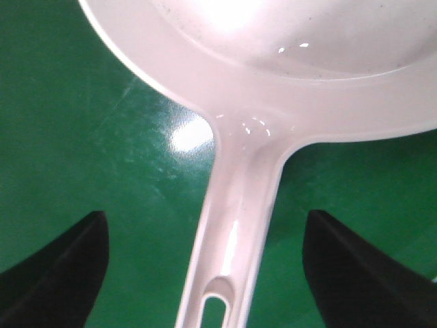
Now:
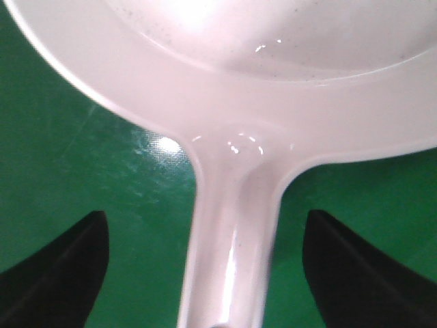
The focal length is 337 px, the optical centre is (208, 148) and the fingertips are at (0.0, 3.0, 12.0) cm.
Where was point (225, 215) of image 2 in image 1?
[235, 184]
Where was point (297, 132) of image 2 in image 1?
[299, 118]
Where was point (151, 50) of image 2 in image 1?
[184, 42]
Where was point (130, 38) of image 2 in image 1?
[167, 31]
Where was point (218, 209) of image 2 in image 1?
[229, 179]
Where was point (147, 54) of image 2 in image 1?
[180, 45]
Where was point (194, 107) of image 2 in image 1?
[218, 92]
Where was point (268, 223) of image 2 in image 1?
[269, 190]
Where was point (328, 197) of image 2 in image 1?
[326, 184]
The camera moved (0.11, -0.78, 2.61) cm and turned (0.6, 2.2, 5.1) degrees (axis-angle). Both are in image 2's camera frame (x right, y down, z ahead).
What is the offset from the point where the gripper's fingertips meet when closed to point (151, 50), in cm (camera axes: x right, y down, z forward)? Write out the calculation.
Match in image 1: (184, 42)
Lens distortion: small, but the point shifts too little to triangulate reliably
Estimated depth ≈ 16.3 cm
Right of the camera = (x − centre x) × depth / focal length = (151 − 208) × 16.3 / 337 = -2.8 cm
Down from the camera = (y − centre y) × depth / focal length = (50 − 148) × 16.3 / 337 = -4.7 cm
From the fingertips = (right, down, depth) − fingertips = (-2.8, -4.7, 16.3) − (0.0, 3.0, 12.0) = (-2.8, -7.7, 4.3) cm
Between the fingers? no
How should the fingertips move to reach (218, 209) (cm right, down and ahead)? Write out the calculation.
Match in image 1: (229, 179)
Lens distortion: small
Corrected for the turn = (229, 179) rotated by (-0.6, -2.2, -5.1) degrees = (219, 181)
Disparity in y = 181 − 209 = -28 px
Pixels from centre = 181 − 148 = 33 px
Depth = (focal length × move down − pixels from centre × move ahead) / disparity = (337 × (-0.78) − 33 × 2.61) / (-28) = (-262.86 − 86.13) / (-28) = -348.99 / (-28) = 12.5 cm
Right of the camera = (x − centre x) × depth / focal length = (218 − 208) × 12.5 / 337 = 0.4 cm
Down from the camera = (y − centre y) × depth / focal length = (209 − 148) × 12.5 / 337 = 2.3 cm
From the fingertips = (right, down, depth) − fingertips = (0.4, 2.3, 12.5) − (0.0, 3.0, 12.0) = (0.4, -0.7, 0.5) cm
Between the fingers? maybe
